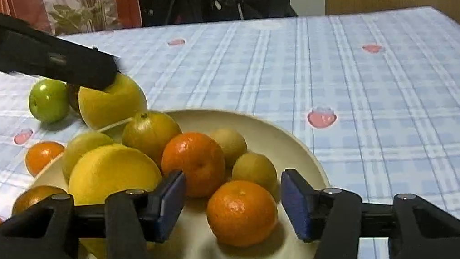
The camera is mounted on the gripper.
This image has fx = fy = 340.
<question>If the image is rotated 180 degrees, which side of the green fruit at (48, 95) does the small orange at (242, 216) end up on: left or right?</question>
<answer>left</answer>
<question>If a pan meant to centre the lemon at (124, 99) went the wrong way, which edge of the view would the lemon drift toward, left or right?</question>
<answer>left</answer>
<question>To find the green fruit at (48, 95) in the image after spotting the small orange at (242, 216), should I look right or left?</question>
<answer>left</answer>
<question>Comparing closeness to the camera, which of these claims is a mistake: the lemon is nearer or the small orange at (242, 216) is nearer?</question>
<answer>the lemon is nearer</answer>
